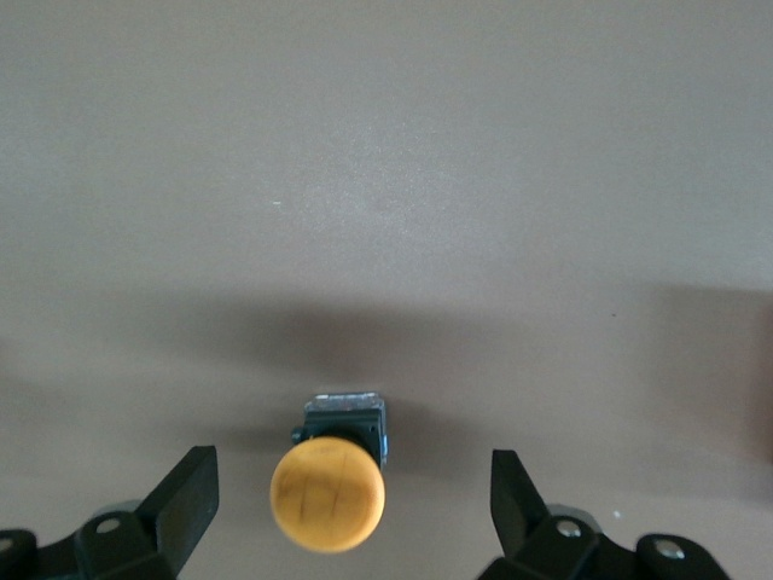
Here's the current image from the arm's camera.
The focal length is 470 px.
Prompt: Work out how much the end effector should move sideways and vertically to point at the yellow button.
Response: It needs 1.0 centimetres left and 0.8 centimetres down.

